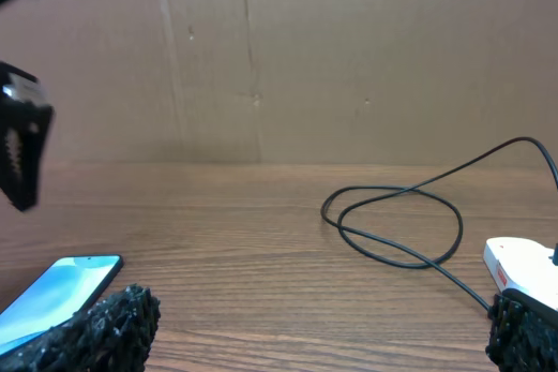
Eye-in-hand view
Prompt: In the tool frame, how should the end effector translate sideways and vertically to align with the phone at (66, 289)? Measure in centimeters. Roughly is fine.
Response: Left by 26cm, down by 17cm.

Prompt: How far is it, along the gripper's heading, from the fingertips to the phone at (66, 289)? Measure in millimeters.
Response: Roughly 193mm.

